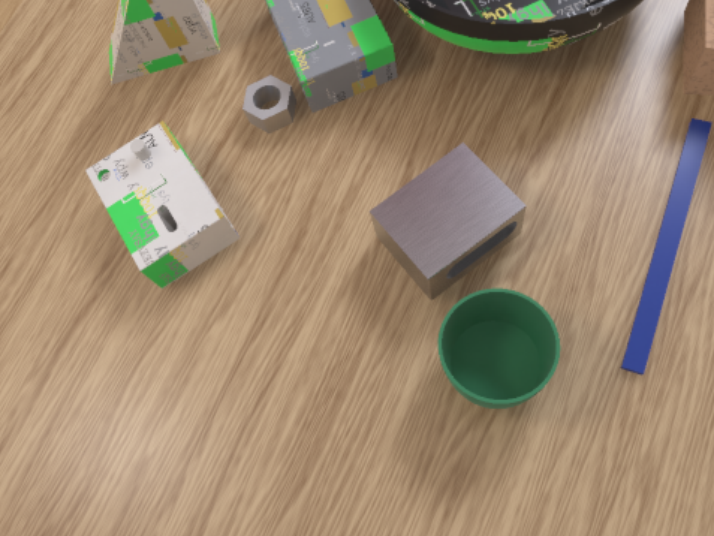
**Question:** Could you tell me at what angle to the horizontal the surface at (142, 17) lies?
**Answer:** 90 degrees.

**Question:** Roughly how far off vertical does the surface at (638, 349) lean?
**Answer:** 90 degrees.

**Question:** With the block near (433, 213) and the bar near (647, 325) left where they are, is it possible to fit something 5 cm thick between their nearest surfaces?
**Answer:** Yes.

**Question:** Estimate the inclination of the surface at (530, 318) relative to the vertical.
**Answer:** 6 degrees.

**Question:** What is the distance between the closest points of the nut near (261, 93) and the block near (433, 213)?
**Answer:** 13 cm.

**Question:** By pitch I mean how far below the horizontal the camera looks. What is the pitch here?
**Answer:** 66 degrees.

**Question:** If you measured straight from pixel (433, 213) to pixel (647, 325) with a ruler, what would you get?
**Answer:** 16 cm.

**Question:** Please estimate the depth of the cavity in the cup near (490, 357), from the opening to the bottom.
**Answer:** 5 cm.

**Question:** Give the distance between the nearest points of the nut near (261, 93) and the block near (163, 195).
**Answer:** 6 cm.

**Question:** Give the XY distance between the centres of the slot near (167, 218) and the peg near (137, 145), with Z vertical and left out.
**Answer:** 6 cm.

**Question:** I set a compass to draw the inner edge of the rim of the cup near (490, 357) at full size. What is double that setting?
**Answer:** 7 cm.

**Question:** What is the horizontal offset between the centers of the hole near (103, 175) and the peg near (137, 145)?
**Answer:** 4 cm.

